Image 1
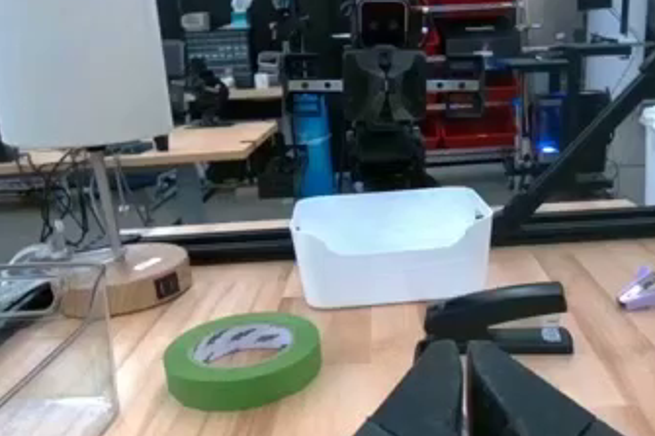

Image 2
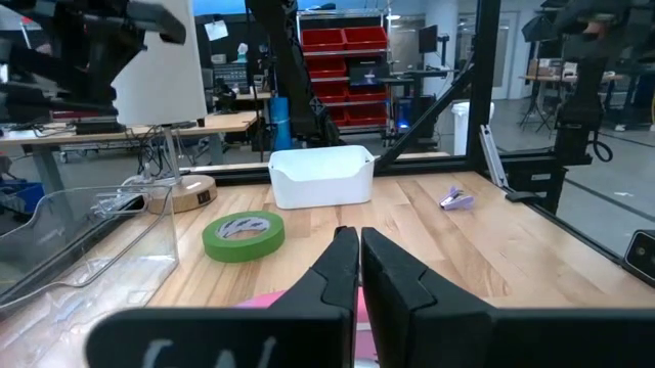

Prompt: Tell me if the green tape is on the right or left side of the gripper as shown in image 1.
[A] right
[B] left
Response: B

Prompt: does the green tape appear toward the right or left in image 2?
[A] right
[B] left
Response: B

